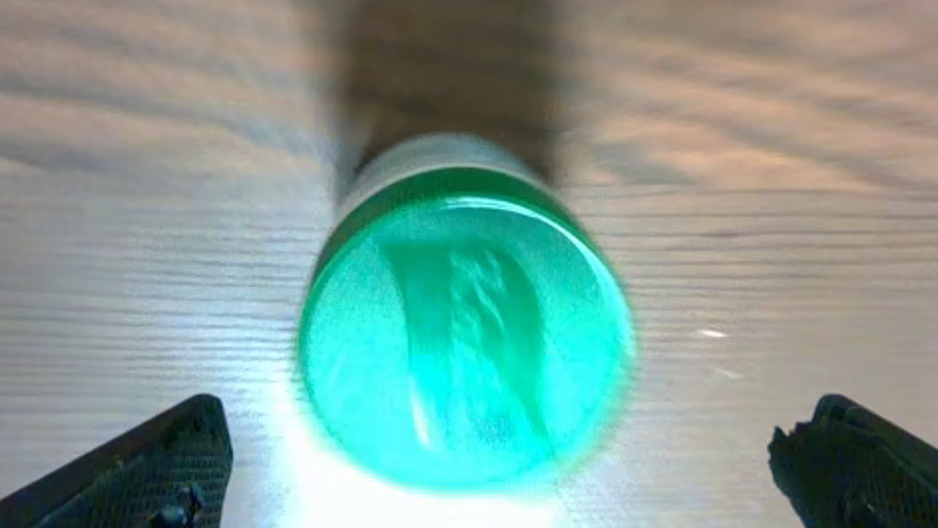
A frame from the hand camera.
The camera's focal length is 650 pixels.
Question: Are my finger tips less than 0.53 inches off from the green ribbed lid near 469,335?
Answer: no

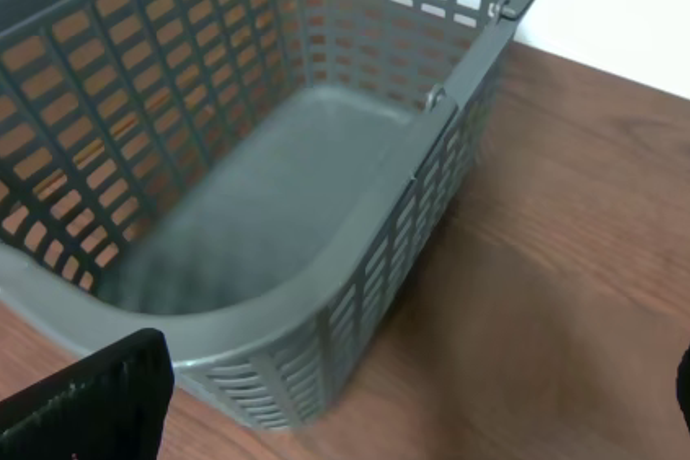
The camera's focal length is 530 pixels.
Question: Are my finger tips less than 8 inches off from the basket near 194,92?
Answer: no

